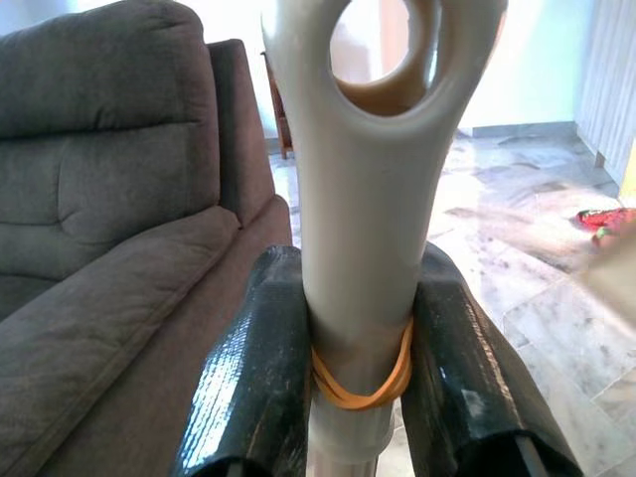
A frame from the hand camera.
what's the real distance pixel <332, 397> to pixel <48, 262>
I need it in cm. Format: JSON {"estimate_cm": 103.5}
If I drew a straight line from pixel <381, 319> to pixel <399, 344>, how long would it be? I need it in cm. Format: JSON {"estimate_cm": 1.0}
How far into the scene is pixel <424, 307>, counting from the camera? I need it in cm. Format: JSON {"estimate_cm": 7.1}
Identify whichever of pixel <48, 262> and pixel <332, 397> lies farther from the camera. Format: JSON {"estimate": "pixel <48, 262>"}
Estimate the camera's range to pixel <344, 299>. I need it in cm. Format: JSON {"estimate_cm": 6.5}
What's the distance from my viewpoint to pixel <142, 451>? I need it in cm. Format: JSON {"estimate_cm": 59.6}
